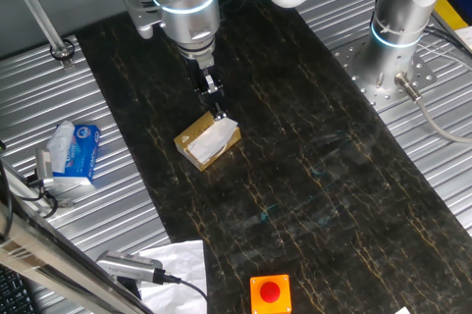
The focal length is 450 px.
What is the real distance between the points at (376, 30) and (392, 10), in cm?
8.9
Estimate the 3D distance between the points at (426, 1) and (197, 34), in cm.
51.6
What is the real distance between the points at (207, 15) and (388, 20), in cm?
48.9
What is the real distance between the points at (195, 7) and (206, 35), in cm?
6.8
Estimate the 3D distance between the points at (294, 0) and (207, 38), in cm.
17.4
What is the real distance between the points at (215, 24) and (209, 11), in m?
0.036
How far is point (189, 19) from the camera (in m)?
0.696
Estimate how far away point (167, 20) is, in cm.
70.5
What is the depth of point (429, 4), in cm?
97.5
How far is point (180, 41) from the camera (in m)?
0.740
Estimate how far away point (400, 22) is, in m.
1.013
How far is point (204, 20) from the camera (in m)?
0.710
